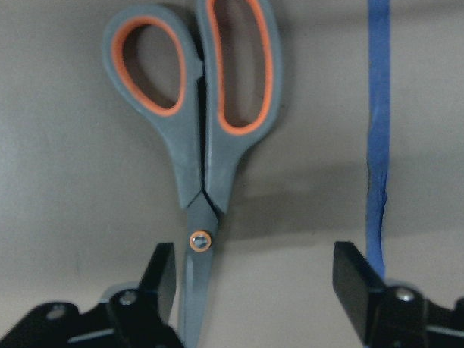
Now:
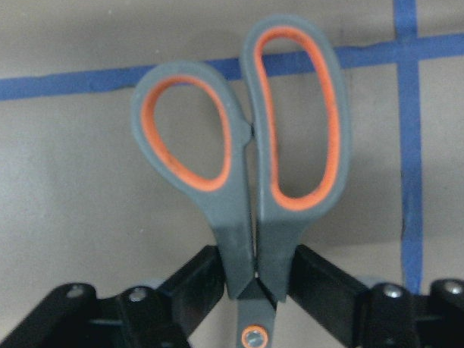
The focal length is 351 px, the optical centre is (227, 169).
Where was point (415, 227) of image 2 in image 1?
[382, 122]
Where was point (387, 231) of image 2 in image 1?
[353, 126]
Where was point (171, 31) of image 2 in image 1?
out of view
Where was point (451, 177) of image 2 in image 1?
[421, 69]
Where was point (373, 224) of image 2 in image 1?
[339, 119]
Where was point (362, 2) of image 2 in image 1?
out of view
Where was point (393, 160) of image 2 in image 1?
[361, 50]
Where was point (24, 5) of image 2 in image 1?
out of view
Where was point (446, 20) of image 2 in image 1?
out of view
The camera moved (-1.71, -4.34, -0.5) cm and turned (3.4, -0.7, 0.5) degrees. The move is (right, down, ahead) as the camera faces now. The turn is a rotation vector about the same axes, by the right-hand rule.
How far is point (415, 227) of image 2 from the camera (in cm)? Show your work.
In image 1: (382, 122)
Lens distortion: small
With the camera's turn undone = (382, 122) rotated by (-3.4, 0.7, -0.5) degrees = (386, 141)
Shift in y = 141 - 227 = -86 px
Pixels from centre = 141 - 169 = -28 px
Depth = (focal length · move down - pixels from centre · move ahead) / shift = (351 · (-4.34) - (-28) · (-0.5)) / (-86) = (-1523.34 - 14) / (-86) = -1537.34 / (-86) = 17.9 cm
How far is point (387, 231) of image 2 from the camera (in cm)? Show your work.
In image 1: (353, 126)
Lens distortion: small
With the camera's turn undone = (353, 126) rotated by (-3.4, 0.7, -0.5) degrees = (357, 146)
Shift in y = 146 - 231 = -85 px
Pixels from centre = 146 - 169 = -23 px
Depth = (focal length · move down - pixels from centre · move ahead) / shift = (351 · (-4.34) - (-23) · (-0.5)) / (-85) = (-1523.34 - 11.5) / (-85) = -1534.84 / (-85) = 18.1 cm
